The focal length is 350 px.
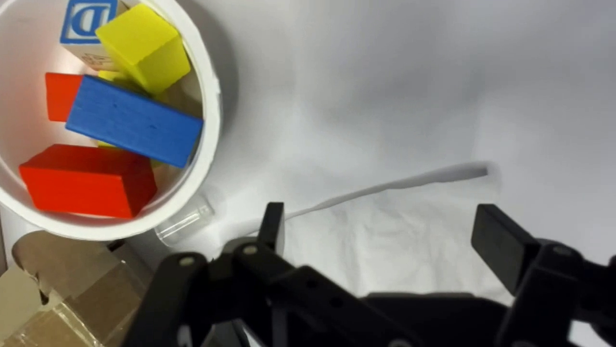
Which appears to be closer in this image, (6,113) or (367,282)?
(6,113)

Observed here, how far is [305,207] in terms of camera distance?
0.869 ft

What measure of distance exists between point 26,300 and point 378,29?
0.911 ft

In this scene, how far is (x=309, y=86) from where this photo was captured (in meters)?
0.246

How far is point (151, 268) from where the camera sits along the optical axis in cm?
28.2

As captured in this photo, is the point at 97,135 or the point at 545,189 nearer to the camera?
the point at 97,135

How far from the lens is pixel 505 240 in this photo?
0.133m

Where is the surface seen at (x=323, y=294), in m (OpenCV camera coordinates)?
(0.003, 0.030, 0.088)

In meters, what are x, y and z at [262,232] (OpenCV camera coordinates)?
(-0.018, 0.021, 0.130)

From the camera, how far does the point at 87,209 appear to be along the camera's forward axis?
205mm

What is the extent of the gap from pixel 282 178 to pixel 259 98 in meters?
0.059

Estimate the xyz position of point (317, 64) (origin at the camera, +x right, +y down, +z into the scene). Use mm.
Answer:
(5, -75, 242)

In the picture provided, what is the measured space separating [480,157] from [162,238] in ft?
0.773

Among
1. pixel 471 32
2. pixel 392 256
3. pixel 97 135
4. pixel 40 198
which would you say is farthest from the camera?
pixel 392 256

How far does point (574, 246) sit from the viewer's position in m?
0.260

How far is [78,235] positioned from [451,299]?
21.2 centimetres

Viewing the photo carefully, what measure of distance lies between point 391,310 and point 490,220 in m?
0.077

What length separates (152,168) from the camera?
8.74 inches

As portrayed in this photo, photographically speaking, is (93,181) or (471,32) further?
(471,32)

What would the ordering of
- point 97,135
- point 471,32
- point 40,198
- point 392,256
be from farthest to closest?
1. point 392,256
2. point 471,32
3. point 40,198
4. point 97,135

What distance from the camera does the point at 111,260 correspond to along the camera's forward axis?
22.4 cm

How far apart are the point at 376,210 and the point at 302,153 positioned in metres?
0.069

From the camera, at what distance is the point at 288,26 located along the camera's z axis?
23.8 centimetres
